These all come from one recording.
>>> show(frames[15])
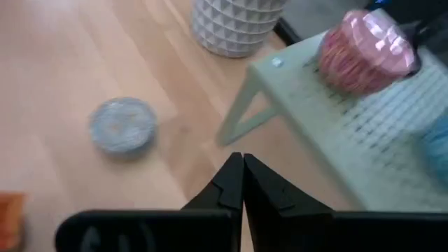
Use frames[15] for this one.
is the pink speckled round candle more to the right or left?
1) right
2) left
1
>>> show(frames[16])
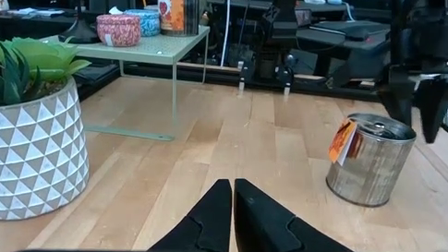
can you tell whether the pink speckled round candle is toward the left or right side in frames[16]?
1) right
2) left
2
